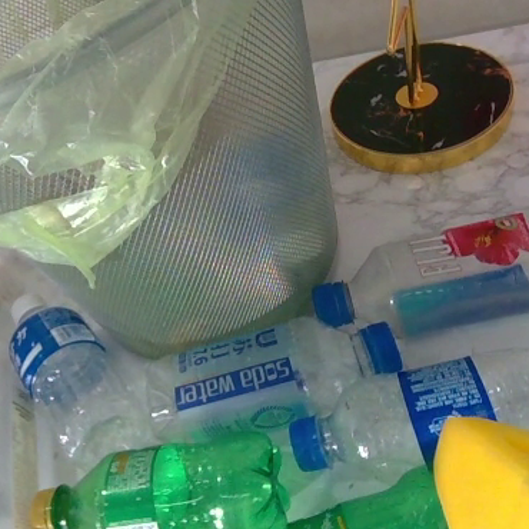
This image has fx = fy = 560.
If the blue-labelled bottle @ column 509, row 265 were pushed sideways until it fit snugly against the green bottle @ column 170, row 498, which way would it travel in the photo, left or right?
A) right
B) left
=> B
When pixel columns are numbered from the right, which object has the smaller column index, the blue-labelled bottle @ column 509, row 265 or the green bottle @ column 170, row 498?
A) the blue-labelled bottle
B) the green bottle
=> A
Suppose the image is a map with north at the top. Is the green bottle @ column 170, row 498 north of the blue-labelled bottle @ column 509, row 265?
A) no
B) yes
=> A
